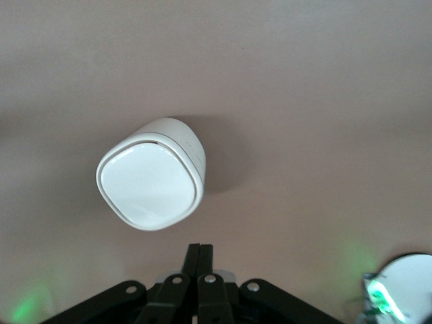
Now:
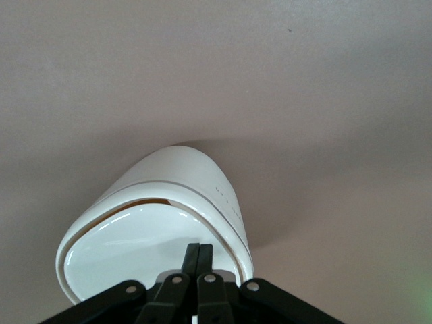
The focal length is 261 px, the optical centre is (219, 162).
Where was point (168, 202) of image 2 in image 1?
[157, 143]
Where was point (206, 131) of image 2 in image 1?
[187, 109]
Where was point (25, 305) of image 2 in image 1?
[60, 222]
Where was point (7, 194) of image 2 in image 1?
[55, 143]
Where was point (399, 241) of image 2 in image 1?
[317, 195]
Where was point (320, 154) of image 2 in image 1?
[262, 130]
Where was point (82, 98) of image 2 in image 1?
[109, 83]
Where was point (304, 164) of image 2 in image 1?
[251, 136]
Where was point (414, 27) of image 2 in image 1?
[321, 51]
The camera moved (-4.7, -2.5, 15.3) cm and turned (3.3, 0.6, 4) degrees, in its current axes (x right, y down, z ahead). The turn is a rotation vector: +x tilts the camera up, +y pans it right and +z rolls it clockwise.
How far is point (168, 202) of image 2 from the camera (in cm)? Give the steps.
Same point in image 1: (157, 143)
Lens distortion: small
Corrected for the turn = (157, 143) rotated by (-3.3, -0.6, -4) degrees = (154, 162)
Parallax in y = 162 - 202 = -40 px
Pixels from centre = 162 - 162 = 0 px
Depth = (focal length * move down - pixels from centre * move ahead) / parallax = (261 * (-2.5) - 0 * 15.3) / (-40) = (-652.5 - 0) / (-40) = -652.5 / (-40) = 16.3 cm
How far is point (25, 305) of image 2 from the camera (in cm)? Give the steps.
Same point in image 1: (60, 222)
Lens distortion: small
Corrected for the turn = (60, 222) rotated by (-3.3, -0.6, -4) degrees = (59, 250)
Parallax in y = 250 - 305 = -55 px
Pixels from centre = 250 - 162 = 88 px
Depth = (focal length * move down - pixels from centre * move ahead) / parallax = (261 * (-2.5) - 88 * 15.3) / (-55) = (-652.5 - 1346.4) / (-55) = -1998.9 / (-55) = 36.3 cm
